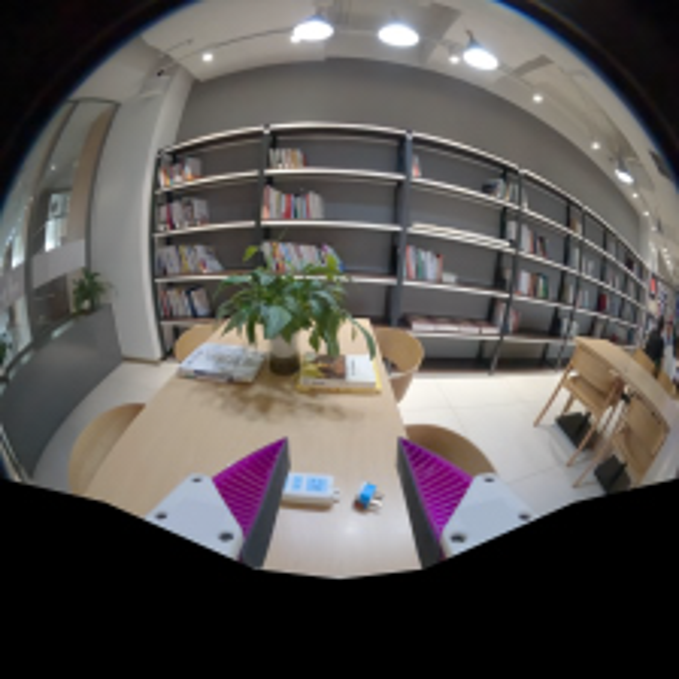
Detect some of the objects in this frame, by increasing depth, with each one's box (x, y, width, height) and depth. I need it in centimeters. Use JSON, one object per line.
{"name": "white plastic device", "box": [440, 473, 97, 85], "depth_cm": 7.0}
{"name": "white plastic device", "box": [282, 473, 58, 33], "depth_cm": 38.3}
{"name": "wooden table", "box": [88, 361, 333, 215], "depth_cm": 52.9}
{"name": "wooden chair", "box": [406, 424, 91, 52], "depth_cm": 57.5}
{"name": "green potted plant", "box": [215, 255, 161, 121], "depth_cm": 65.2}
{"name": "book", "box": [297, 352, 85, 42], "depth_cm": 72.7}
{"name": "book", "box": [179, 343, 88, 39], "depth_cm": 74.9}
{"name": "wooden chair", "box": [173, 324, 42, 37], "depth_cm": 100.2}
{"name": "wooden chair", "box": [373, 327, 51, 76], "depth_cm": 122.3}
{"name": "bookshelf", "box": [152, 121, 497, 252], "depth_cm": 204.9}

